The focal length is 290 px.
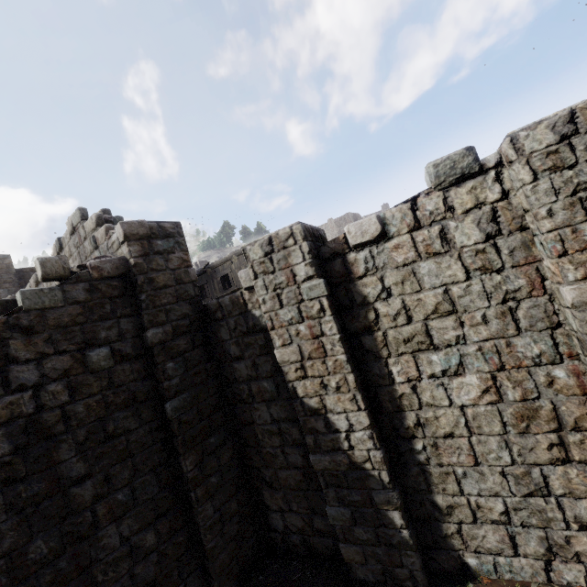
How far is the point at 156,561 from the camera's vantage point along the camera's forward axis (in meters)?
5.16

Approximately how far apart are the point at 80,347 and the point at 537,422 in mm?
7304

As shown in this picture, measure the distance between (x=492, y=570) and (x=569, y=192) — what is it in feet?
18.7

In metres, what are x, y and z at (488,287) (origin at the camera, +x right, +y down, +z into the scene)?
(2.85, -0.09, 4.29)

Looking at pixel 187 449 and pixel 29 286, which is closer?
pixel 187 449

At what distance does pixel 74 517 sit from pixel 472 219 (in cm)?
753

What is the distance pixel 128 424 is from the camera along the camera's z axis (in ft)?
17.6

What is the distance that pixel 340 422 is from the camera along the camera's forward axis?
198 inches

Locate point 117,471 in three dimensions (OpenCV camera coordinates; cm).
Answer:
(-303, 308, 507)

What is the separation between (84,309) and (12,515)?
120 inches

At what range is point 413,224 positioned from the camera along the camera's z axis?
4.62m

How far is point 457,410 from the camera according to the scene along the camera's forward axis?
15.1 ft

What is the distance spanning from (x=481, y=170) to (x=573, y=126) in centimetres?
98

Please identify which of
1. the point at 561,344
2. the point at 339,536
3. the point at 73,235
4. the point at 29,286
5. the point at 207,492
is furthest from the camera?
the point at 29,286

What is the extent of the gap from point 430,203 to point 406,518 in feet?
16.7

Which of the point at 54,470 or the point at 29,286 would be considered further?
the point at 29,286

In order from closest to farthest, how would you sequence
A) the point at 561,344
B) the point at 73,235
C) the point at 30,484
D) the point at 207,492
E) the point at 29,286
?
the point at 561,344, the point at 30,484, the point at 207,492, the point at 73,235, the point at 29,286

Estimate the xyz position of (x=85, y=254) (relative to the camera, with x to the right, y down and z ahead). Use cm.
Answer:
(-559, -105, 789)

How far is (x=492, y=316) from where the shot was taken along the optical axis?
4297 millimetres

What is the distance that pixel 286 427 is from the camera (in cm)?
596

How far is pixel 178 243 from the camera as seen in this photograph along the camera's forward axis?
6633 millimetres

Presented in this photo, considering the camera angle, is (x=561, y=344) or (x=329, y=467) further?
(x=329, y=467)

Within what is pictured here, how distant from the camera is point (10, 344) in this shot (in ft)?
14.7
